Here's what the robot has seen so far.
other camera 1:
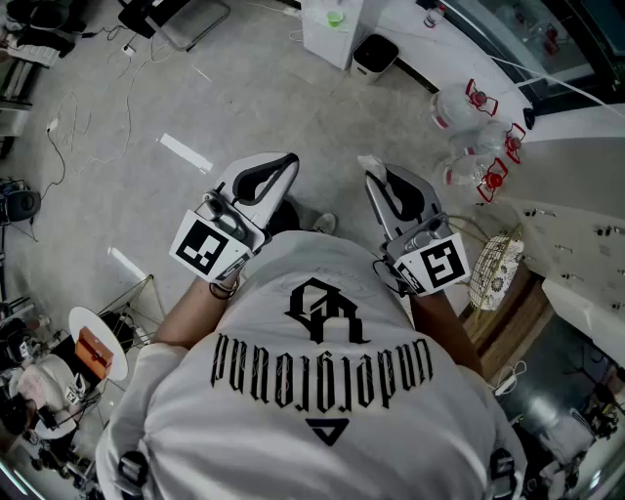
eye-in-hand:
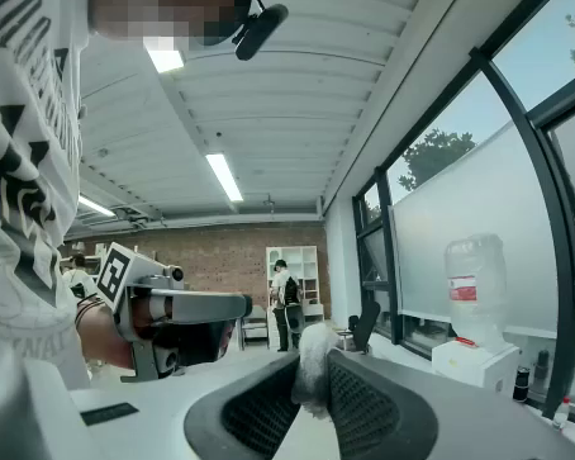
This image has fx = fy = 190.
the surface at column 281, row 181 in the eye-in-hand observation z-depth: 334 cm
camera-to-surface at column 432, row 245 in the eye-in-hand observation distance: 142 cm
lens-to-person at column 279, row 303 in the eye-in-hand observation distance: 280 cm
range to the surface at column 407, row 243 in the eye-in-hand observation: 182 cm
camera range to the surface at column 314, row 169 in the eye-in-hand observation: 299 cm
